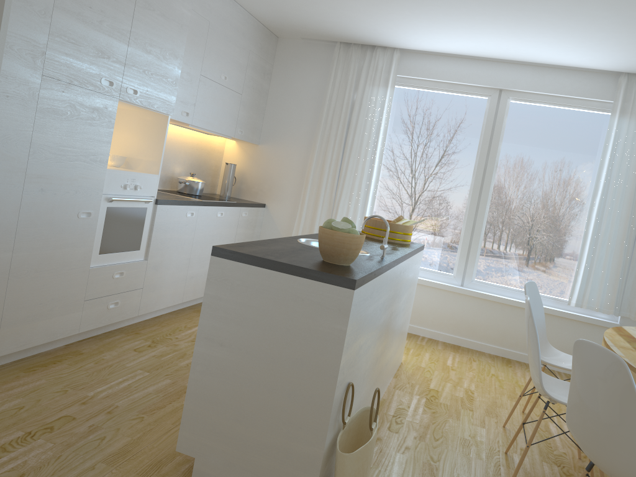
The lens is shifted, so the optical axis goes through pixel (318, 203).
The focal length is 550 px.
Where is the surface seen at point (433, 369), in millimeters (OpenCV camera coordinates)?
(911, 1301, 4323)

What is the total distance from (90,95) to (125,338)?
164 cm

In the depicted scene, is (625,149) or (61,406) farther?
(625,149)

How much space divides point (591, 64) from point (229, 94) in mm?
3185

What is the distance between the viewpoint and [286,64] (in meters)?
5.78

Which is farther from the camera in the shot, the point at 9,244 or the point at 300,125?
the point at 300,125

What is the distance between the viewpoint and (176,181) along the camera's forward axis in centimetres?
519

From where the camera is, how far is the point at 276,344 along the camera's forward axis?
2112mm

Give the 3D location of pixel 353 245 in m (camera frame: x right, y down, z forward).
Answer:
(0.15, 0.17, 2.30)

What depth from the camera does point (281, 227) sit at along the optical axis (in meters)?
5.77

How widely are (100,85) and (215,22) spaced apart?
5.59 feet

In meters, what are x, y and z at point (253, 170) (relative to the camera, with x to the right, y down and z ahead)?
(-0.69, -0.36, 5.87)

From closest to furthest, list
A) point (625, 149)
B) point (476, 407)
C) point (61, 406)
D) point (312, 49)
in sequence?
point (61, 406) → point (476, 407) → point (625, 149) → point (312, 49)

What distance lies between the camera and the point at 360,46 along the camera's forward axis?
550 centimetres

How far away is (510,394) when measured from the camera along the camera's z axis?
4053mm

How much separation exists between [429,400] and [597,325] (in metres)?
2.16

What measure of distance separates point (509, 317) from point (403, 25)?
2808mm

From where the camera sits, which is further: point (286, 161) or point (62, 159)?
point (286, 161)

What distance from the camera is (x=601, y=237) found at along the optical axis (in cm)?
479

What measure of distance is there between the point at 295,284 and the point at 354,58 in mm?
3868

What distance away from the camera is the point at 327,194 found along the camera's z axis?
5.55m

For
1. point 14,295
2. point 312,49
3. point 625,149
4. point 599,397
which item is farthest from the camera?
point 312,49

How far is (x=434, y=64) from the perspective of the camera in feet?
17.5
